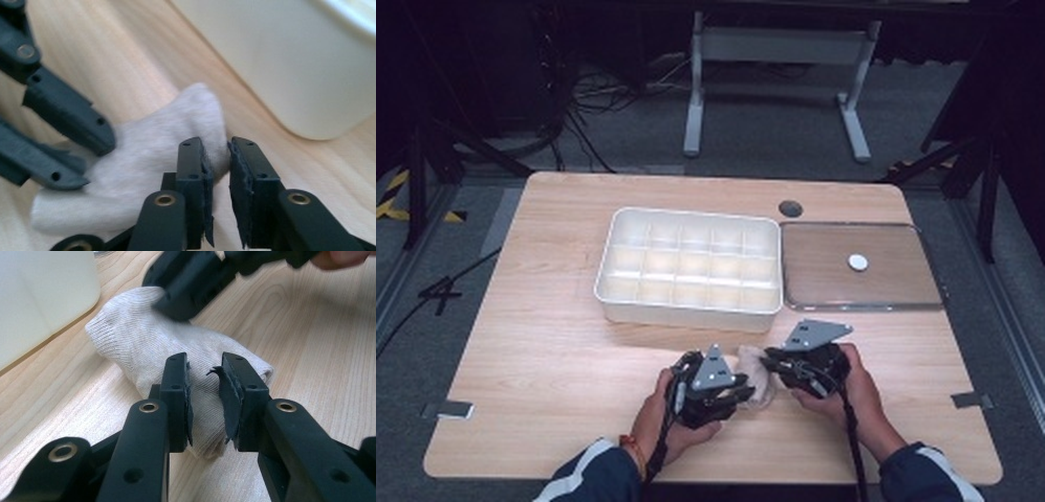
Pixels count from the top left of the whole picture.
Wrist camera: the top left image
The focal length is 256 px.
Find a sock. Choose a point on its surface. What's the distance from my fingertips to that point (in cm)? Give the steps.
Where the fingertips would meet: pixel (214, 155), depth ≈ 11.2 cm
Sock: pixel (140, 159), depth ≈ 9.4 cm
Forward = object depth - fingertip depth = 9.4 - 11.2 = -1.8 cm
Right of the fingertips ≈ -2.9 cm
Down from the fingertips ≈ 0.0 cm
Total distance = sqrt(forward^2 + right^2 + down^2) = sqrt((-1.8)^2 + (-2.9)^2 + 0.0^2) = 3.4 cm
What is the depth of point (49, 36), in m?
0.180
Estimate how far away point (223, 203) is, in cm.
12.8
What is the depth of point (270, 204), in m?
0.068
